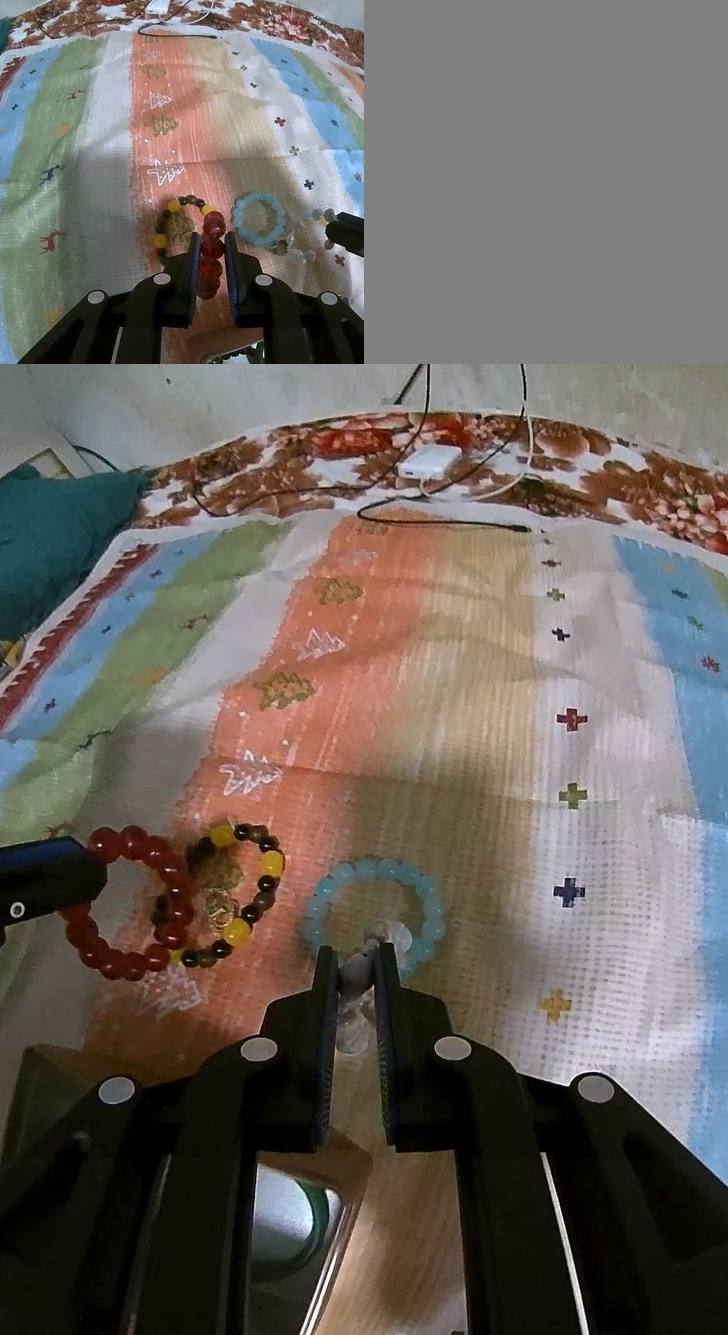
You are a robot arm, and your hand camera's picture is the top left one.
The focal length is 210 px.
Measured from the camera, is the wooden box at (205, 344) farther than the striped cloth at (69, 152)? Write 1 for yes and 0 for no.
0
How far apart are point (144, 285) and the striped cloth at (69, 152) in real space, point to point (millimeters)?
Around 229 millimeters.
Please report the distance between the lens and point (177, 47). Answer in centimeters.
Around 39.7 centimeters.
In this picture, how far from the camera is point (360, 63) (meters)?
Around 0.602 meters.
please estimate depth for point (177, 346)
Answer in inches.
Around 6.3 inches.
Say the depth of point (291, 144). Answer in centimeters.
Around 29.5 centimeters.
